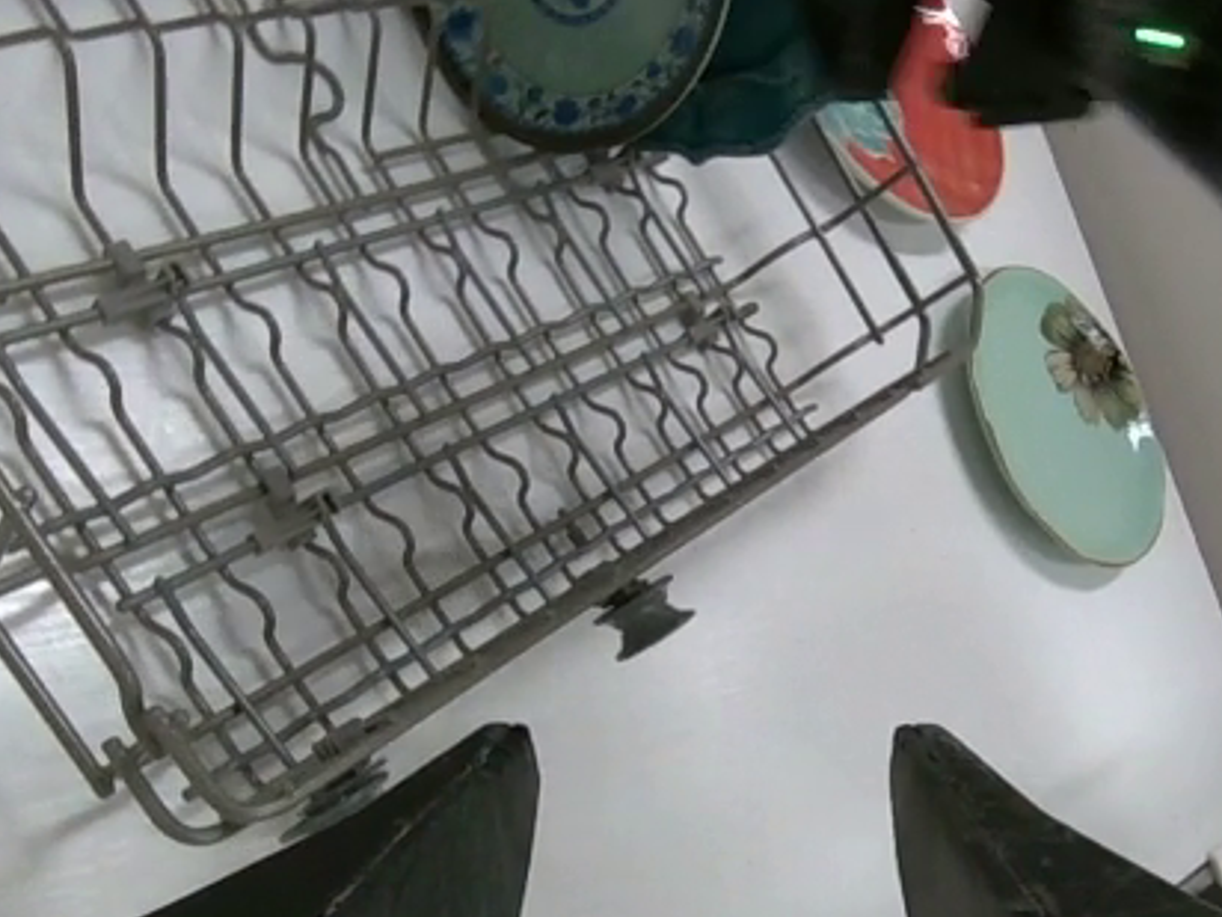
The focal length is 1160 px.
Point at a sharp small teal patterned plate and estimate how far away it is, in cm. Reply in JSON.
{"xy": [1057, 390], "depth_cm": 73.6}
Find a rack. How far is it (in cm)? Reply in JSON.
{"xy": [312, 393], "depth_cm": 39.9}
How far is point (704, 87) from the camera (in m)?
0.493
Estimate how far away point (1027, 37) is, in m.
0.283
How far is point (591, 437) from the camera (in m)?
0.478
